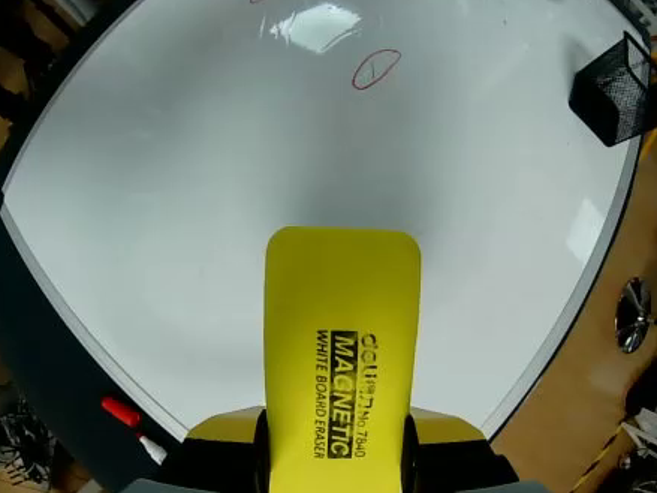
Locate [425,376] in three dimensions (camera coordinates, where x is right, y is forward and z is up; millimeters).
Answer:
(74, 216, -97)

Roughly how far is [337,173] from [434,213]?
7.8cm

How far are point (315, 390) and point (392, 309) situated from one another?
3.2 centimetres

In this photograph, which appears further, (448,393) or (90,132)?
(90,132)

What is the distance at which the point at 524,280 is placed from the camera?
0.221 metres

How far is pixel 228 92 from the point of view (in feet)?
0.770

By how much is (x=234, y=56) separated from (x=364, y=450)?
0.974 feet

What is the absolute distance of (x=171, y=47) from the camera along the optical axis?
0.240 meters

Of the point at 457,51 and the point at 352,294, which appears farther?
the point at 457,51

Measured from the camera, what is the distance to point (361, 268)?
8.8cm

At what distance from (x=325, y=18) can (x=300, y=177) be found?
0.541 ft

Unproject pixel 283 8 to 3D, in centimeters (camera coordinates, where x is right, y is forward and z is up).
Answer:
(-4.5, 24.2, 23.4)

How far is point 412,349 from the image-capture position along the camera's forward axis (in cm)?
8.6

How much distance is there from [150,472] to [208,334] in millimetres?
175

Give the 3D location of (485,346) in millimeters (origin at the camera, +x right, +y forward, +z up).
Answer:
(124, 217, -77)

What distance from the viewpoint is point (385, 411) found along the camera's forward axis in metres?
0.083

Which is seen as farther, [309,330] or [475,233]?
[475,233]

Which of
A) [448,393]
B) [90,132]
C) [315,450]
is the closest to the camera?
[315,450]

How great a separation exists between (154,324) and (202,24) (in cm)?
28.7

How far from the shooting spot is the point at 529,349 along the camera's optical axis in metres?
0.217

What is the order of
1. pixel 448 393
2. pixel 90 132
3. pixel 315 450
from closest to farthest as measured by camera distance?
pixel 315 450 → pixel 448 393 → pixel 90 132

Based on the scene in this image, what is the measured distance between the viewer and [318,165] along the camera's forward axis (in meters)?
0.228

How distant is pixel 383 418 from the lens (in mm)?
83
